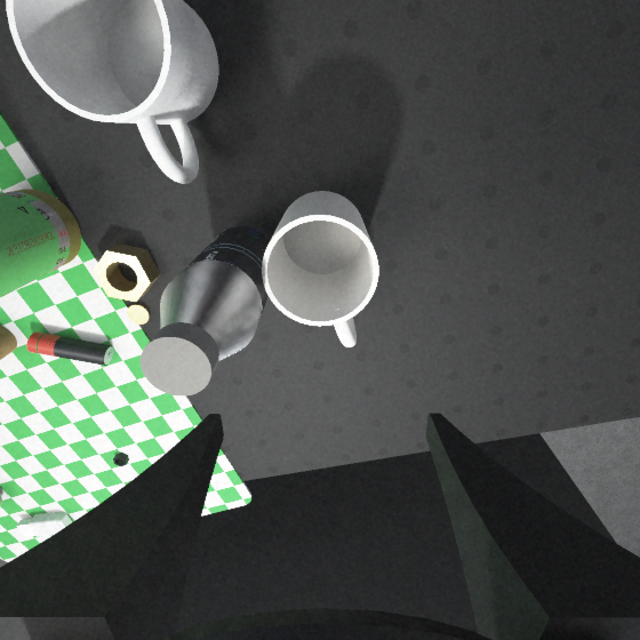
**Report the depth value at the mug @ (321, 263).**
30.7 cm.

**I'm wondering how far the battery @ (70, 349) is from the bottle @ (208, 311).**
22.5 cm.

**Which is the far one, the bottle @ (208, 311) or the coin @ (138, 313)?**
The coin.

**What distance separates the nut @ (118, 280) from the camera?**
31.1 cm.

